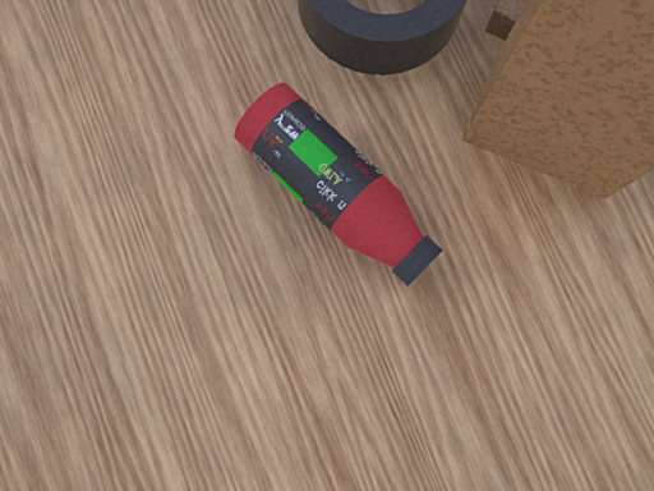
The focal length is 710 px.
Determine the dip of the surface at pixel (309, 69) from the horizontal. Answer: 0 deg
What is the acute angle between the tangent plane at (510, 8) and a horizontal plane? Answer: 1 deg
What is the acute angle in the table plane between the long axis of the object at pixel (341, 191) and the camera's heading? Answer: 47 deg
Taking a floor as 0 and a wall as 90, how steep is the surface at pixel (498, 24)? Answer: 90 deg
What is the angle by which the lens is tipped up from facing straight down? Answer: 10 deg
